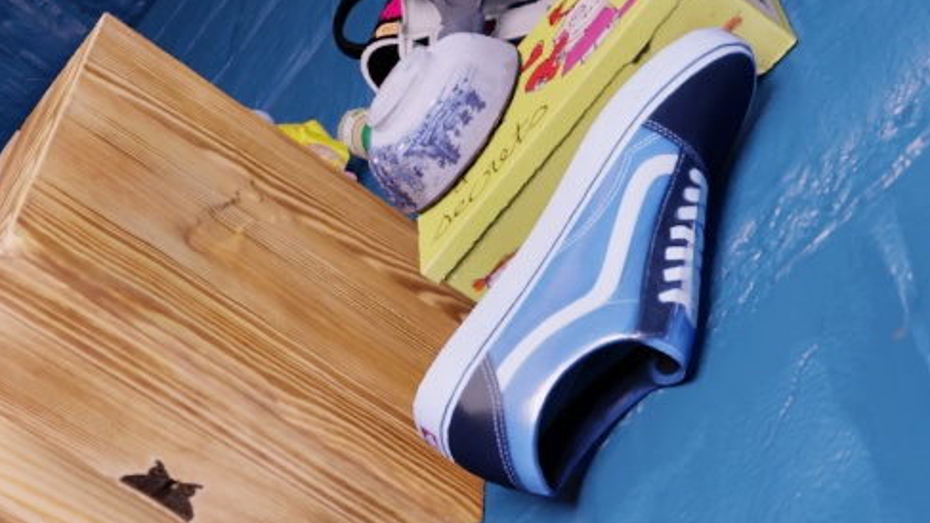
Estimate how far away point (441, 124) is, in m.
0.955
